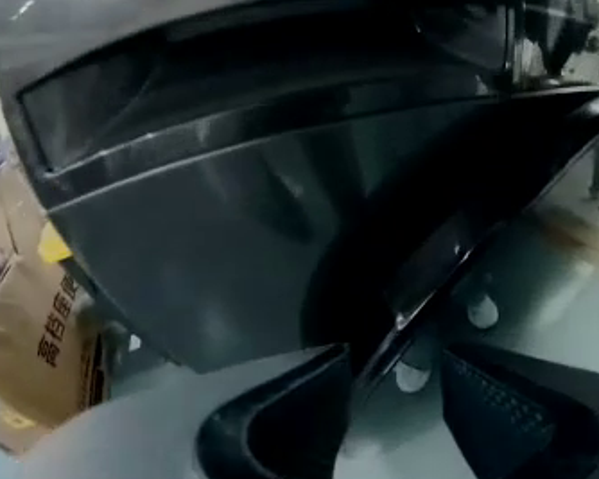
depth from camera for the spot at <551, 338>
Close to 51.5 cm.
Range to the spot at <386, 444>?
It's 50.7 cm away.
I need the actual distance from the spot at <551, 338> to the spot at <580, 363>, not the on-screen one.
About 11.1 cm.
Does the spot at <529, 313> lie beyond 30 cm of the camera?
Yep
The spot at <594, 357> closer than 30 cm to the lens?
Nope
